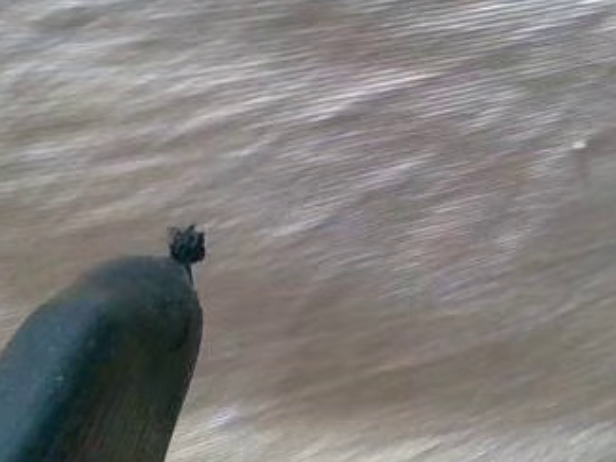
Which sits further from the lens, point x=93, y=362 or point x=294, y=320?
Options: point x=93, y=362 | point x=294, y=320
point x=294, y=320
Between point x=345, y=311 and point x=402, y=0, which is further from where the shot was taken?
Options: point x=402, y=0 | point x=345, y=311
point x=345, y=311
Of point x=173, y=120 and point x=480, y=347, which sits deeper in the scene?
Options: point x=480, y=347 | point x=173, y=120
point x=480, y=347
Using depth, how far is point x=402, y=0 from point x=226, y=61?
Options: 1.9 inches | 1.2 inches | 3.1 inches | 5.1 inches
1.9 inches
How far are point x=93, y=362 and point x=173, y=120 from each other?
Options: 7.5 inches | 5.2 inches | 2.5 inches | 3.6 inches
5.2 inches
